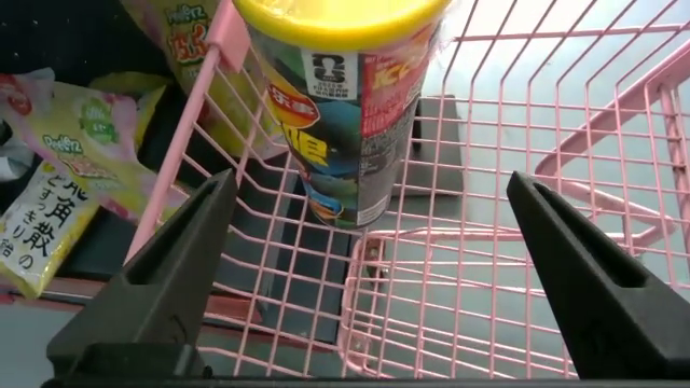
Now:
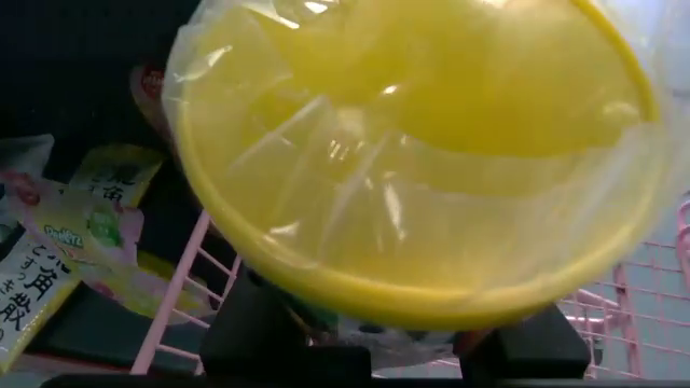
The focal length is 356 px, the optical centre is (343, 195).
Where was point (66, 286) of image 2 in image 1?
[85, 213]
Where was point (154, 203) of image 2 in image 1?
[162, 128]
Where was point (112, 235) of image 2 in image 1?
[107, 131]
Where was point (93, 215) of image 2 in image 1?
[84, 111]
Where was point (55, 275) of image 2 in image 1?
[73, 203]
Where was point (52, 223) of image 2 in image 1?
[49, 132]
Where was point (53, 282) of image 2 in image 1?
[71, 210]
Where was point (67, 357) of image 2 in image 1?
[96, 279]
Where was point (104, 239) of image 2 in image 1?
[99, 137]
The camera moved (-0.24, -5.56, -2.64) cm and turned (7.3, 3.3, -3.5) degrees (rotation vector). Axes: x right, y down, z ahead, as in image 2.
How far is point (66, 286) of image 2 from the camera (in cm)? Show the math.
Match in image 1: (85, 213)
Lens distortion: small
Corrected for the turn = (85, 213) rotated by (-7.3, -3.3, 3.5) degrees = (47, 243)
Shift in y = 243 - 286 = -43 px
Pixels from centre = 243 - 195 = 48 px
Depth = (focal length * move down - pixels from centre * move ahead) / shift = (356 * (-5.56) - 48 * (-2.64)) / (-43) = (-1979.36 - (-126.72)) / (-43) = -1852.64 / (-43) = 43.1 cm
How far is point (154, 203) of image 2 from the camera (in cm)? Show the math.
Match in image 1: (162, 128)
Lens distortion: small
Corrected for the turn = (162, 128) rotated by (-7.3, -3.3, 3.5) degrees = (142, 161)
Shift in y = 161 - 203 = -42 px
Pixels from centre = 161 - 195 = -34 px
Depth = (focal length * move down - pixels from centre * move ahead) / shift = (356 * (-5.56) - (-34) * (-2.64)) / (-42) = (-1979.36 - 89.76) / (-42) = -2069.12 / (-42) = 49.3 cm
